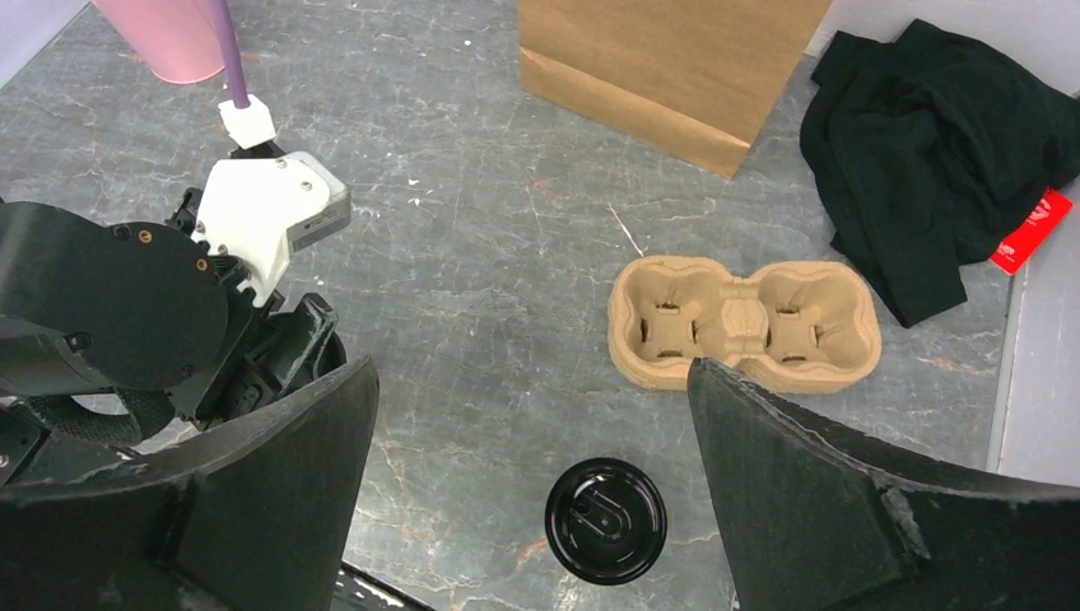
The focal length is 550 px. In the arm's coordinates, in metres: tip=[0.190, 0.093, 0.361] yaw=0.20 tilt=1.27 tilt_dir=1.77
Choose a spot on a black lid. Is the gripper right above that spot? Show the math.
Black lid: at (605, 527)
Spot straight below the gripper: (541, 478)
Gap right in the picture ~ 0.049 m
Gap up in the picture ~ -0.041 m
Picture right, in the arm's axes = (cos(yaw), sin(yaw)) = (cos(0.20), sin(0.20)) = (0.980, 0.199)
Picture up, in the arm's axes = (-sin(yaw), cos(yaw)) = (-0.199, 0.980)
Move = gap right * picture right + gap up * picture up = 0.049 * (0.980, 0.199) + (-0.041) * (-0.199, 0.980) = (0.056, -0.030) m
Target = tip + move = (0.190, 0.093) + (0.056, -0.030) = (0.246, 0.063) m
Distance to move = sqrt(0.056**2 + (-0.030)**2) = 0.064 m
Lined up (within 0.02 m)? 0.064 >= 0.02, so no
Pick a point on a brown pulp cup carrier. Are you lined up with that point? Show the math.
Brown pulp cup carrier: at (781, 323)
Spot straight below the gripper: (541, 478)
Gap right in the picture ~ 0.214 m
Gap up in the picture ~ 0.127 m
Picture right, in the arm's axes = (cos(yaw), sin(yaw)) = (cos(0.20), sin(0.20)) = (0.980, 0.199)
Picture up, in the arm's axes = (-sin(yaw), cos(yaw)) = (-0.199, 0.980)
Move = gap right * picture right + gap up * picture up = 0.214 * (0.980, 0.199) + 0.127 * (-0.199, 0.980) = (0.184, 0.167) m
Target = tip + move = (0.190, 0.093) + (0.184, 0.167) = (0.374, 0.260) m
Distance to move = sqrt(0.184**2 + 0.167**2) = 0.248 m
Lined up (within 0.02 m)? 0.248 >= 0.02, so no
